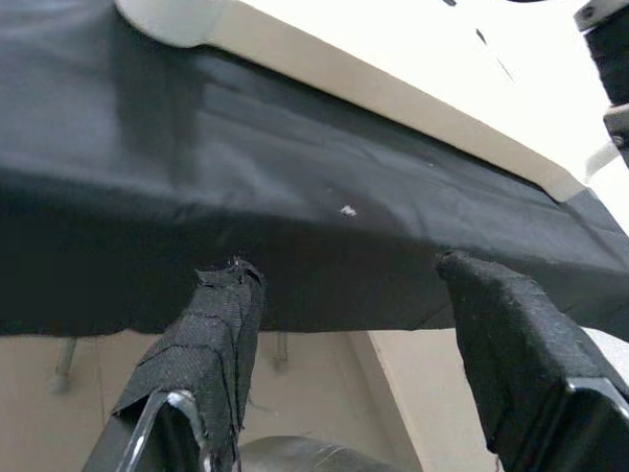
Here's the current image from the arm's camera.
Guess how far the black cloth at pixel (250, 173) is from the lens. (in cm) 20.9 centimetres
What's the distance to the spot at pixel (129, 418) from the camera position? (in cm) 6.1 centimetres
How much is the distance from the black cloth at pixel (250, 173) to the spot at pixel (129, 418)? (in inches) 6.2 inches
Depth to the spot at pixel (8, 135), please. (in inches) 6.0 inches
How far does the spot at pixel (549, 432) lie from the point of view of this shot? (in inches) 2.5 inches
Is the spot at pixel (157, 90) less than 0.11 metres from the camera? no
